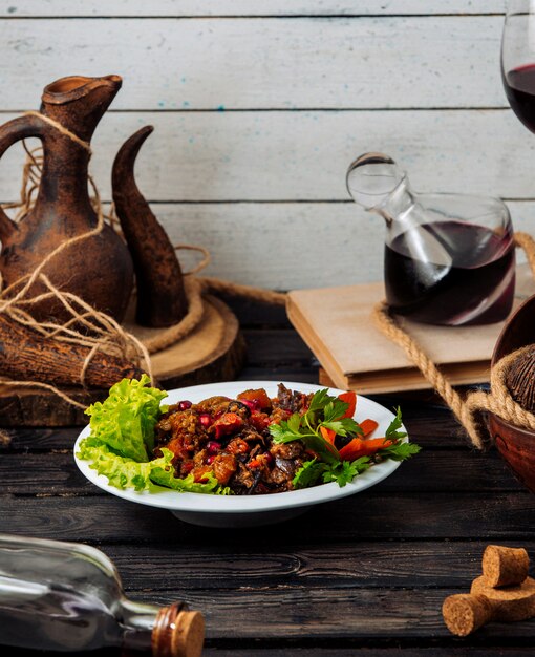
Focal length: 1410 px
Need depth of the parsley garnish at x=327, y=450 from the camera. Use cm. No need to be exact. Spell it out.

one hundred six centimetres

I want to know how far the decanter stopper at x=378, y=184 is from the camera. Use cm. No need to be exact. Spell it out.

one hundred thirty-two centimetres

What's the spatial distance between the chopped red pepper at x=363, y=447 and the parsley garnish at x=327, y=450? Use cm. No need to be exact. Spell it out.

three centimetres

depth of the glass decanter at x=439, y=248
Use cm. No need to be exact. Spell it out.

one hundred thirty-one centimetres

